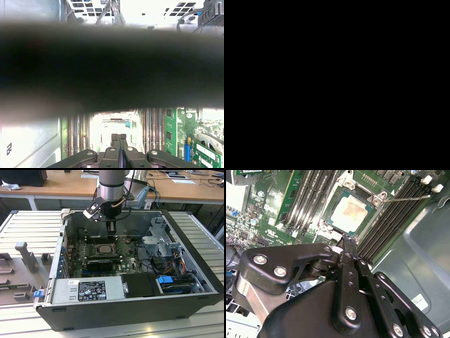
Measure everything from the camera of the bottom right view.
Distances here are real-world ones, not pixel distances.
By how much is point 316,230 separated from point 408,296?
0.16 meters

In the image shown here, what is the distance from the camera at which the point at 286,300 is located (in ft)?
0.22

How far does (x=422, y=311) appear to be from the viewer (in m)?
0.14

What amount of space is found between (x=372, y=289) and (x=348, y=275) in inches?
0.70

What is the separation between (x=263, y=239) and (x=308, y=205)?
0.10 m

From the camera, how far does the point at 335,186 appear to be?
0.18 metres

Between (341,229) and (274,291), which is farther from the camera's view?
(341,229)

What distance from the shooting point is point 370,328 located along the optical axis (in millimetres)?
68

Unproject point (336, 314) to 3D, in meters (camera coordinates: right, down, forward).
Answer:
(-0.001, 0.027, 0.061)

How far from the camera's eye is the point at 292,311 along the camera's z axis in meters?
0.06

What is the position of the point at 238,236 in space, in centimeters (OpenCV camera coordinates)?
(-16.3, -2.9, 22.5)

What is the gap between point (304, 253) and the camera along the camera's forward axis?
9.3cm

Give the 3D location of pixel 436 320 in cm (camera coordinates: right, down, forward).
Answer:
(9.1, 6.2, 12.6)

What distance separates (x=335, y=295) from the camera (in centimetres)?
7.4

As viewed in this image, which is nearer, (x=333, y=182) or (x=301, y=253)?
(x=301, y=253)

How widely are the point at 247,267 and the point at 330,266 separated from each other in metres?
0.06

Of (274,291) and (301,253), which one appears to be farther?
(301,253)

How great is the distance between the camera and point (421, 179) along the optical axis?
0.17 metres

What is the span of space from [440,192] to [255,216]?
263 mm

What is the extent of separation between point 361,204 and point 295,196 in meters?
0.09

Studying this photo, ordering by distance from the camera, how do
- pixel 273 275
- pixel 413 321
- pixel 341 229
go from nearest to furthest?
1. pixel 273 275
2. pixel 413 321
3. pixel 341 229

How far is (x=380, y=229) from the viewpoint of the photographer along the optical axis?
21.5 cm

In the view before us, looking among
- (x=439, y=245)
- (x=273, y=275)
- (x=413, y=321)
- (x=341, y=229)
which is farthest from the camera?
(x=341, y=229)
